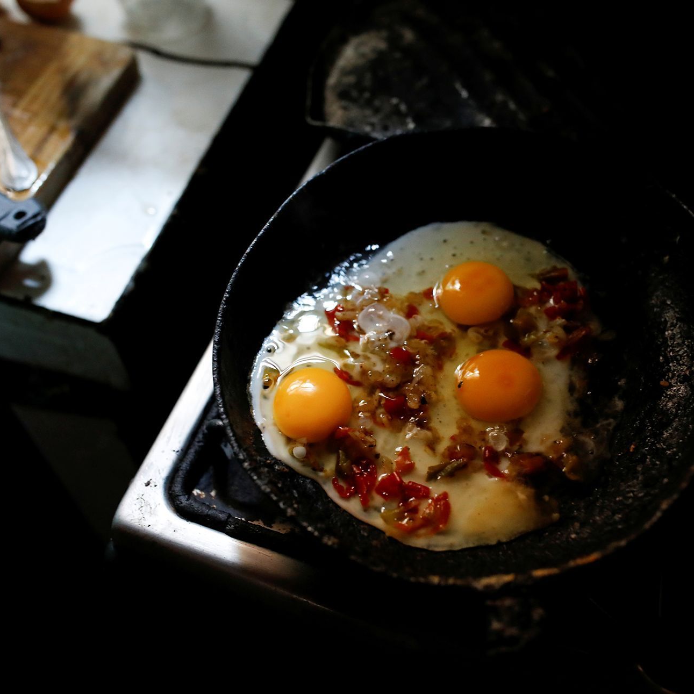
<question>Planning a pinch grasp on the egg white seen at (402,276): how wide is it?</question>
<answer>15.7 cm</answer>
<question>Test: the egg yolk seen at (498,386) width greater than 2.6 cm? (Y/N)</question>
<answer>Y</answer>
<question>please estimate depth for the egg white seen at (402,276)</question>
<answer>48.1 cm</answer>
